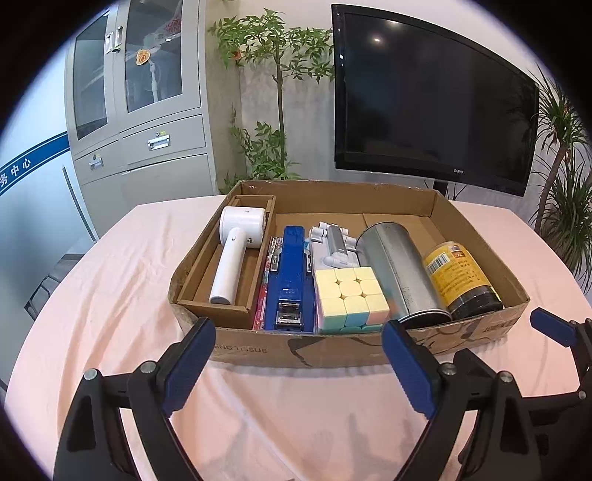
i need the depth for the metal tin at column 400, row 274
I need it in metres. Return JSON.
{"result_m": 0.241}

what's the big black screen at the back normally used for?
watching videos or showing presentations

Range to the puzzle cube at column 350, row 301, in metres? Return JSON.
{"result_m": 0.212}

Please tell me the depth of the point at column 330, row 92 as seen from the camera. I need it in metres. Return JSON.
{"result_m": 0.836}

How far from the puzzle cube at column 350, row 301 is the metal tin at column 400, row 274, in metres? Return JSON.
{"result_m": 0.076}

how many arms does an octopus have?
an octopus has eight arms.

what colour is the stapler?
the stapler is blue.

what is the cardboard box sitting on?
it's on a table covered with a pale pink cloth.

